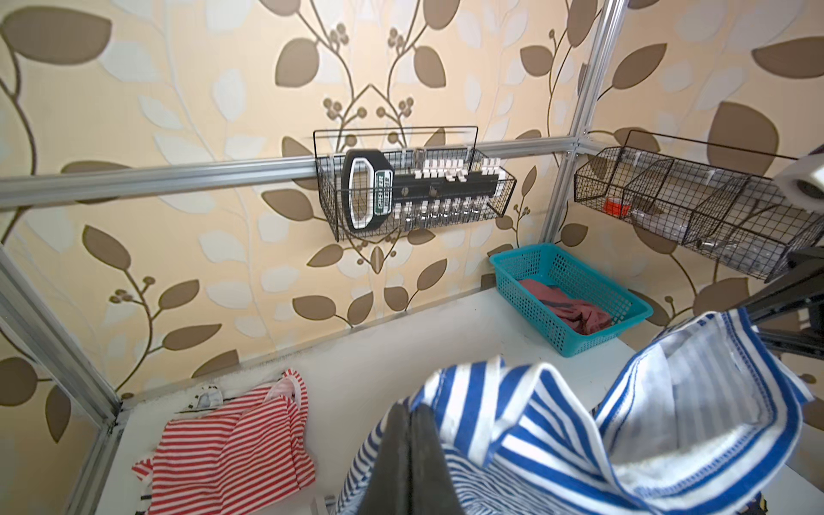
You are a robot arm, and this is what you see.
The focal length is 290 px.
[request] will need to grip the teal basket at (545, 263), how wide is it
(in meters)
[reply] 0.345 m
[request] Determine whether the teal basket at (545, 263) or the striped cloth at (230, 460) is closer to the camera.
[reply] The striped cloth
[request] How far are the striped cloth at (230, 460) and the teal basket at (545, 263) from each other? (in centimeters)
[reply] 94.0 cm
